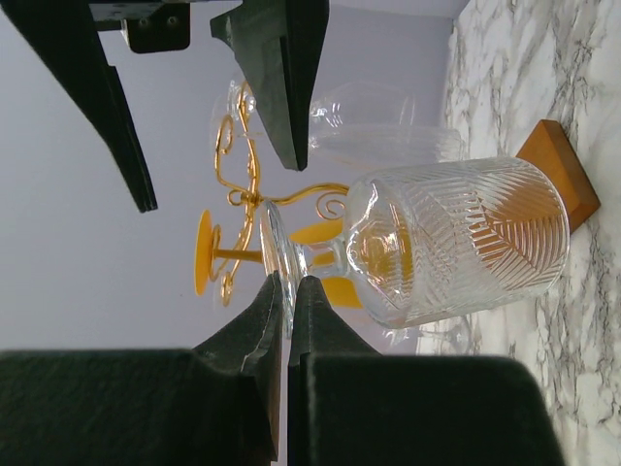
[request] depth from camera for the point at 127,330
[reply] ~770 mm
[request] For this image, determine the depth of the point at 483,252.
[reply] ~139 mm
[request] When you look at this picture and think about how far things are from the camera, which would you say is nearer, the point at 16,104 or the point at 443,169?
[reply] the point at 443,169
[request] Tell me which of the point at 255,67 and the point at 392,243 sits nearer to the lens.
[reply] the point at 392,243
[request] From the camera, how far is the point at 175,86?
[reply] ~766 mm
